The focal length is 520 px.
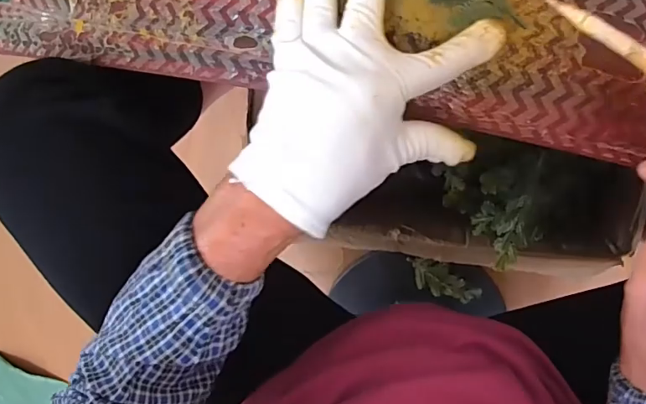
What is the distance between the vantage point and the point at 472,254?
0.542m

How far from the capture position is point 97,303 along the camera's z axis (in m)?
0.356

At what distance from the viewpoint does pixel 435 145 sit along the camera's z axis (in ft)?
0.970

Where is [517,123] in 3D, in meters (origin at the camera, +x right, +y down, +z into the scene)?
(0.124, -0.051, 0.313)

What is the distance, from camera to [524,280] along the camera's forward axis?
0.758 metres

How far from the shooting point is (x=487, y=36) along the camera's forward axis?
26.8 centimetres

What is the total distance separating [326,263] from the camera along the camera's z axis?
0.810 m

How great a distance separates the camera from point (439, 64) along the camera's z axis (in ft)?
0.884

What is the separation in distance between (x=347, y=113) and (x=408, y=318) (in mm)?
184

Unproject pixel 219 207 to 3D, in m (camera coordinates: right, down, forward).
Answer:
(-0.054, 0.003, 0.266)

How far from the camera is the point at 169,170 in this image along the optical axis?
397 mm

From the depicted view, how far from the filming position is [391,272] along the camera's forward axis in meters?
0.794

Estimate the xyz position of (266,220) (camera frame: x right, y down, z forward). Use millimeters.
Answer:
(-28, 9, 255)
